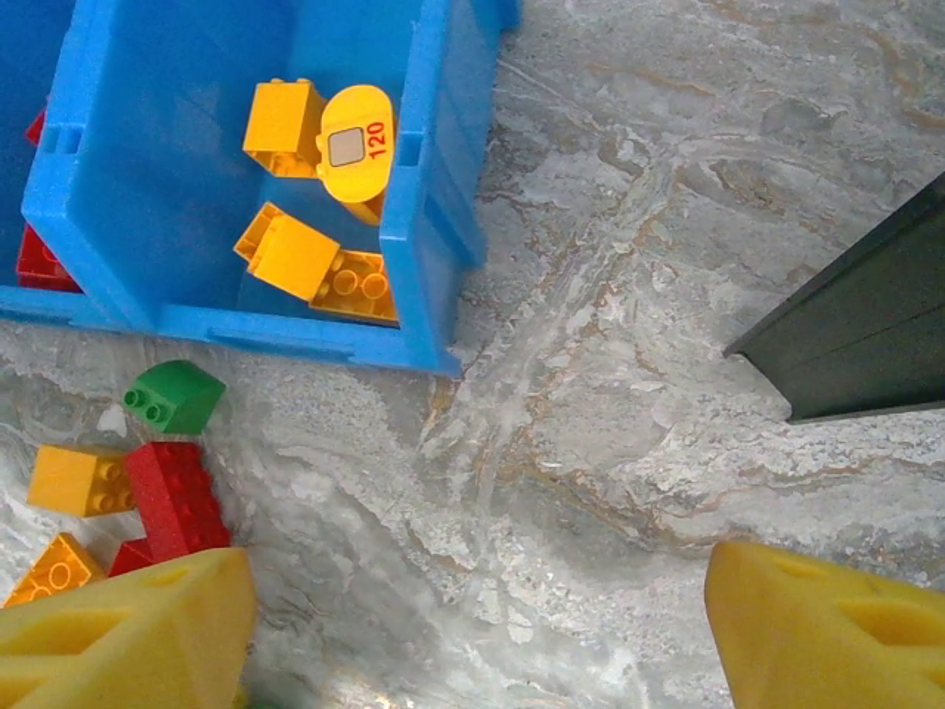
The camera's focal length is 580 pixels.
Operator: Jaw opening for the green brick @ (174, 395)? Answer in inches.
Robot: 1.6 inches
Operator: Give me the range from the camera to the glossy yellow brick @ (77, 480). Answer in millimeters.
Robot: 295 millimeters
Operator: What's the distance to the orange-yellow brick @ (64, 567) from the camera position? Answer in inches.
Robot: 11.9 inches
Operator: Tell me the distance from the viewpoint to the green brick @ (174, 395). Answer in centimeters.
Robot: 29.8 centimeters
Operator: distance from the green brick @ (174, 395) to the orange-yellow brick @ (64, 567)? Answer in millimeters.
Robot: 111 millimeters
